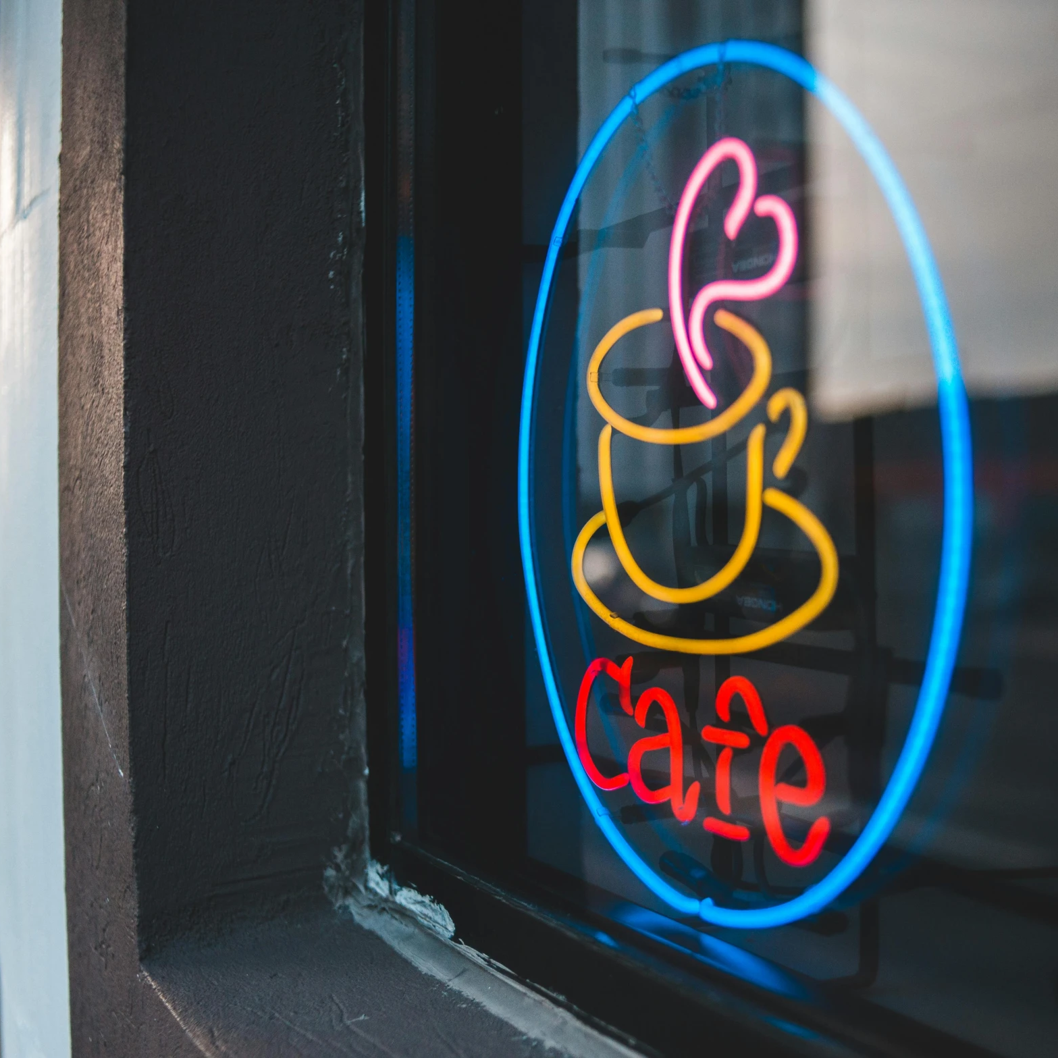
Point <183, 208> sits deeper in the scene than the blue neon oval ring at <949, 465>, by 2.0 ft.
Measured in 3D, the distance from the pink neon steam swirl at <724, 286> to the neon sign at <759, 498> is 0.6 ft.
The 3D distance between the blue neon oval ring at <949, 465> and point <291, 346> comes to 3.1 ft.
